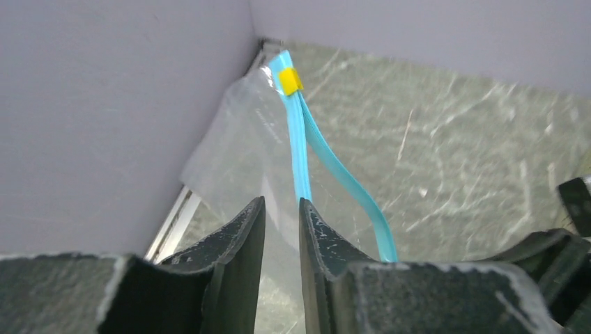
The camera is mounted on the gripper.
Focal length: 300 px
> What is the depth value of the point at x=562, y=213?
About 41.7 cm
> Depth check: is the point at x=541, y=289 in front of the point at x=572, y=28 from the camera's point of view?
Yes
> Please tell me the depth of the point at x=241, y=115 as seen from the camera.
About 55.7 cm
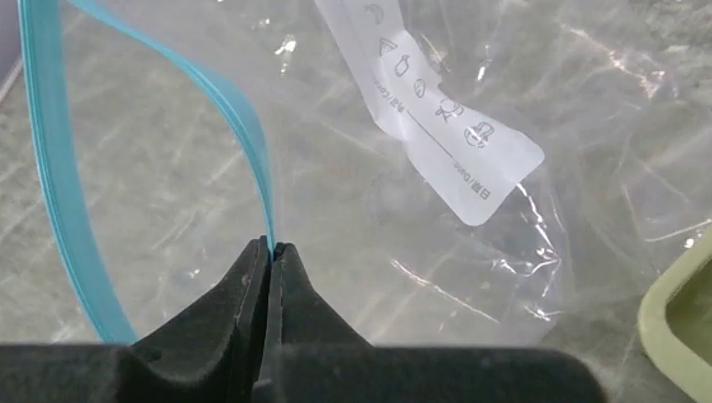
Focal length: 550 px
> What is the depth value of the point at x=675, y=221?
About 26.8 cm
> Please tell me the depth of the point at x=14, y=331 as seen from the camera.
About 35.1 cm
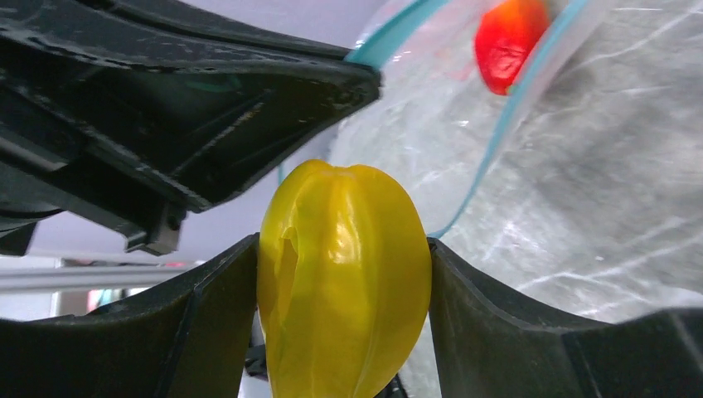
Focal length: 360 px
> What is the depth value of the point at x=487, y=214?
About 32.1 cm
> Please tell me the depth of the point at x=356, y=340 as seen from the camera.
About 10.4 cm
